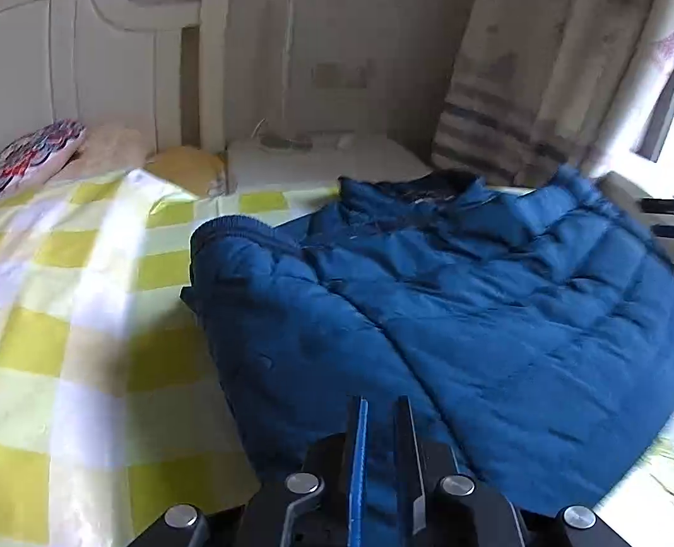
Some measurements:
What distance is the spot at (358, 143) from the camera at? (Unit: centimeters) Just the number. 110.1
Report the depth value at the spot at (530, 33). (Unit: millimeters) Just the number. 763
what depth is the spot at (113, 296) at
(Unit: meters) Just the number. 0.303
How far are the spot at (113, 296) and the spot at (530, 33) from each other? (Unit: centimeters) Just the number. 103.2
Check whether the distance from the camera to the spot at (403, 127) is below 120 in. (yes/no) yes
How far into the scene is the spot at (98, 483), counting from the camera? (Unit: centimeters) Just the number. 17.8
